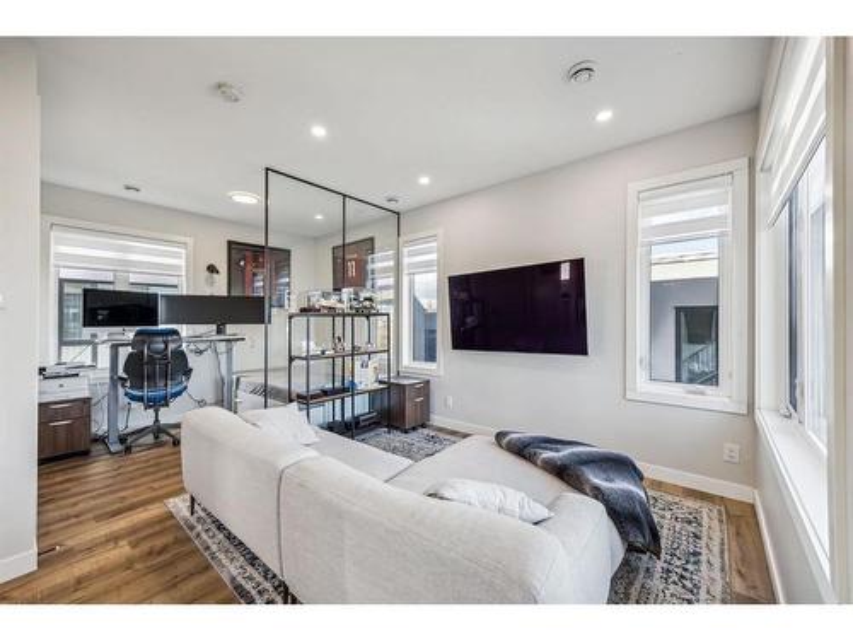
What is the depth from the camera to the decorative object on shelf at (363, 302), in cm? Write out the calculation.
Edges: (347, 303), (376, 303)
Real size across the view ≈ 31.4 cm
Apparent size = 376 − 347 = 29 px
Focal length ≈ 350 px
Depth = focal length × real size / apparent size = 350 × 31.4 / 29 = 379.0 cm
